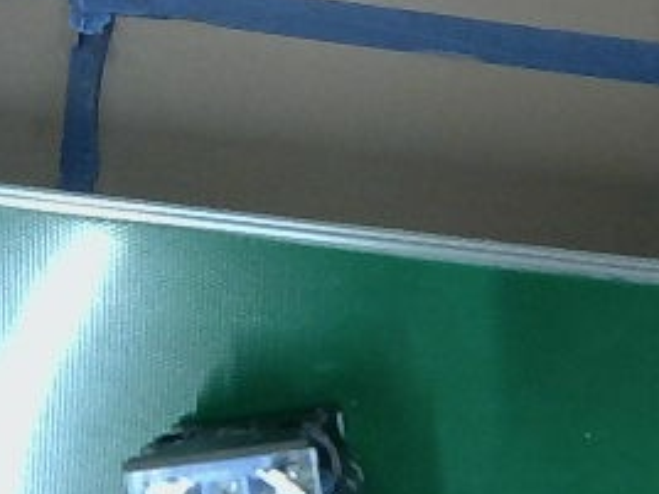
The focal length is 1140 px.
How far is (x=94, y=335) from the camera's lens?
0.733ft

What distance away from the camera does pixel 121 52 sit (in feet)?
0.945

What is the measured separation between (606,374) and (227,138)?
0.119 meters

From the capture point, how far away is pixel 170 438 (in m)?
0.221

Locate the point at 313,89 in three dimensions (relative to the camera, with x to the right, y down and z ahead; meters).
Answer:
(-0.004, -0.038, 0.282)

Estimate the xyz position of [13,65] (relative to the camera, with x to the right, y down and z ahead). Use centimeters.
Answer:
(-7.7, -4.5, 29.2)

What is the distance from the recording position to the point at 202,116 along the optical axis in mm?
287

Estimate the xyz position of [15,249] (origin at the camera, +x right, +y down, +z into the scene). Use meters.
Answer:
(-0.058, 0.000, 0.224)

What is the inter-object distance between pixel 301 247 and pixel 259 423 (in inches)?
1.34

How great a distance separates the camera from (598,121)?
27.2cm

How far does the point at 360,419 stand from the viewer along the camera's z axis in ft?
0.714

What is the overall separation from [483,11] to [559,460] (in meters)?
0.115

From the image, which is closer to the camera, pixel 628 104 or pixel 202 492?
pixel 202 492

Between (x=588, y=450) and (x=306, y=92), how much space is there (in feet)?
0.384

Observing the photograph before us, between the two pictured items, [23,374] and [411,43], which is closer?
[23,374]

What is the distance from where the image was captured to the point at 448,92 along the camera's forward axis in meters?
0.277

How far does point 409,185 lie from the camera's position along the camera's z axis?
0.281 meters

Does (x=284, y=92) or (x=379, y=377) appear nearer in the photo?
(x=379, y=377)

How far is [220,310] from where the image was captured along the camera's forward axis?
219mm

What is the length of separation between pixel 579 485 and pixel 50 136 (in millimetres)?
158

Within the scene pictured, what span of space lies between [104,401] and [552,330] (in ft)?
0.283
